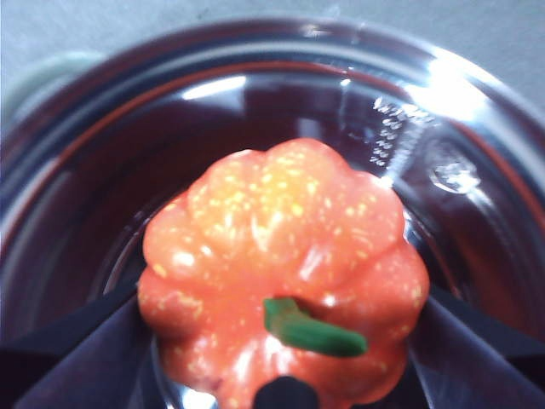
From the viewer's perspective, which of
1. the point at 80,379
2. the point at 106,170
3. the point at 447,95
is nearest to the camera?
the point at 80,379

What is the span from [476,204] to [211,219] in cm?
11.9

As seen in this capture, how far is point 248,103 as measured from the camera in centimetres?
17.7

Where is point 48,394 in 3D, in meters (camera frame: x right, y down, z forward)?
(-0.047, 0.039, 0.079)

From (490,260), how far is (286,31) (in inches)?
5.10

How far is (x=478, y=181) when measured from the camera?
0.156 meters

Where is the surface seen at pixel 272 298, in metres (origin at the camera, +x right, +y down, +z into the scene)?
(-0.002, 0.021, 0.085)

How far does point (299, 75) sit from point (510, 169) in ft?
0.303

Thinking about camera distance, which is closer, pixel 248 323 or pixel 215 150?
pixel 248 323

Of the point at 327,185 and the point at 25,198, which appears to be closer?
the point at 327,185

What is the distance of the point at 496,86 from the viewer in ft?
0.472

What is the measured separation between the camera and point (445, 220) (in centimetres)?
17.5

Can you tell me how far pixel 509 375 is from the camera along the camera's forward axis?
8.2cm

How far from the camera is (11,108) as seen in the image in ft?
0.535

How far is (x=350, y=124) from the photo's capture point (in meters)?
0.175

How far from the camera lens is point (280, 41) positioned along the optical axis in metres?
0.166

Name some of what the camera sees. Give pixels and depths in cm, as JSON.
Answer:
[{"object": "pumpkin", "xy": [281, 256], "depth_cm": 8.7}]

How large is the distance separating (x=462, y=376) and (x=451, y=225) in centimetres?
8.8
